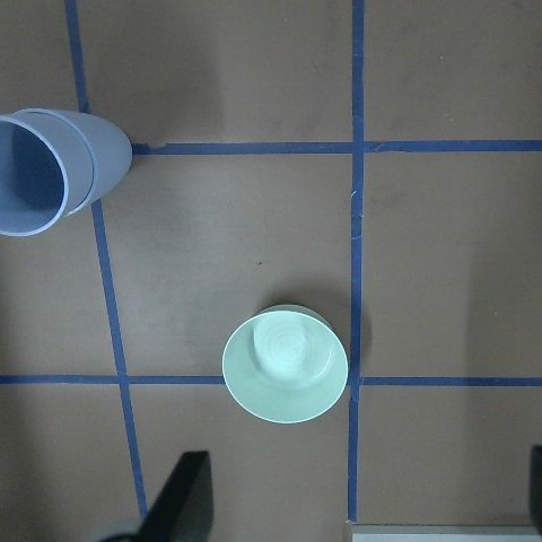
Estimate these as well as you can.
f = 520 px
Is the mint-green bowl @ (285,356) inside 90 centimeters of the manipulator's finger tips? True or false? True
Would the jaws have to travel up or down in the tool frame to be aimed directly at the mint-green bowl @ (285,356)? Down
